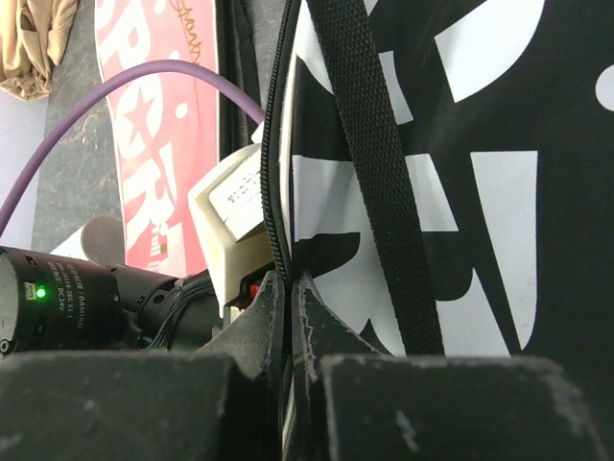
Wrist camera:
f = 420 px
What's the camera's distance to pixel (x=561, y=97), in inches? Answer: The depth is 7.3 inches.
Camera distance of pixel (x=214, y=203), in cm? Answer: It's 16.6 centimetres away.
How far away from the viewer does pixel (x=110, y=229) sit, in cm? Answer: 46.1 centimetres.
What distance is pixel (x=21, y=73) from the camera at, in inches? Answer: Estimated at 26.7 inches.
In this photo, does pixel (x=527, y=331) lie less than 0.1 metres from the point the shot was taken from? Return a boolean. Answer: False
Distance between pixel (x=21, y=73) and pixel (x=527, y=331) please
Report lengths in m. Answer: Somewhere around 0.818 metres.
